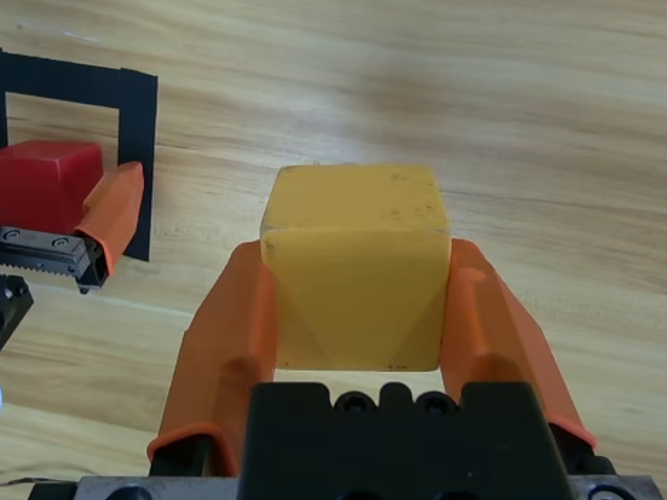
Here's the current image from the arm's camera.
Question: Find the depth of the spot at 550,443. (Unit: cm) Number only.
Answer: 7.4

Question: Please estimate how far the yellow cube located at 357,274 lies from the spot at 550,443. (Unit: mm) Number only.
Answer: 60

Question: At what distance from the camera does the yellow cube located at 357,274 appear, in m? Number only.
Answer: 0.126

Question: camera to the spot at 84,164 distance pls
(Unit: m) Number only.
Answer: 0.275

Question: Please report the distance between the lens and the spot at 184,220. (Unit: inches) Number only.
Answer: 11.9

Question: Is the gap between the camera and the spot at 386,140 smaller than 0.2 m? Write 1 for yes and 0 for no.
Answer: 0

